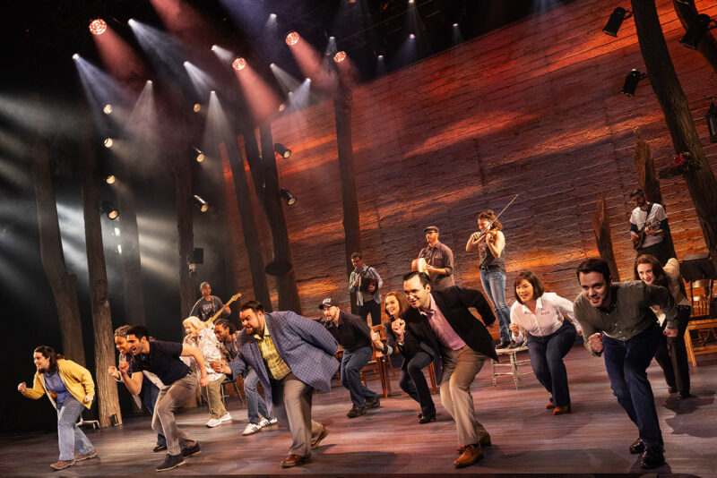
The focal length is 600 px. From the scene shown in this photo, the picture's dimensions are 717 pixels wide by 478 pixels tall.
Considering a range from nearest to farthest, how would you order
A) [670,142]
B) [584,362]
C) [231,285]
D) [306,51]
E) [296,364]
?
[296,364] < [584,362] < [670,142] < [306,51] < [231,285]

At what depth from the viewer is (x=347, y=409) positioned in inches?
288

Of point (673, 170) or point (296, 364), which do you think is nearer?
point (296, 364)

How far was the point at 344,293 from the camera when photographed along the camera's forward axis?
12047 mm

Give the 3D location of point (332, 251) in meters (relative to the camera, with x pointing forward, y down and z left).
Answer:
(12.30, 0.25, 0.54)

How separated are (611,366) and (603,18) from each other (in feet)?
25.2

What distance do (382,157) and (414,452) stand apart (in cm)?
777

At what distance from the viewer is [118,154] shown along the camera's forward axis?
1241cm

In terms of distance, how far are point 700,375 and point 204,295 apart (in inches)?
289

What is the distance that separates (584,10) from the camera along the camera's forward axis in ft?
31.9

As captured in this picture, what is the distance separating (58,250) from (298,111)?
544 cm

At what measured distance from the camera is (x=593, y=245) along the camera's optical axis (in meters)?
9.63

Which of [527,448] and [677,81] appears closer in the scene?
[527,448]

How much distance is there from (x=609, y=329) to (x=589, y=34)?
758cm

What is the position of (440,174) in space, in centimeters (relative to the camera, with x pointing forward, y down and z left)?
(1101, -119, -150)

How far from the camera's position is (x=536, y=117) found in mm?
10086

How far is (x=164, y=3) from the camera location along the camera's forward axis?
10.3 m

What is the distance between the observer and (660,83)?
26.1 feet

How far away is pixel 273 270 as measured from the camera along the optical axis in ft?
38.9

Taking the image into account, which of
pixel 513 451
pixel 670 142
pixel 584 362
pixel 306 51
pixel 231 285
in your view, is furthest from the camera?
pixel 231 285

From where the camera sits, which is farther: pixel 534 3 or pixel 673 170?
pixel 534 3

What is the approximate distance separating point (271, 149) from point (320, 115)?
50.7 inches

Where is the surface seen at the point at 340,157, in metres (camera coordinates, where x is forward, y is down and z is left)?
(11.44, -1.54, 0.35)
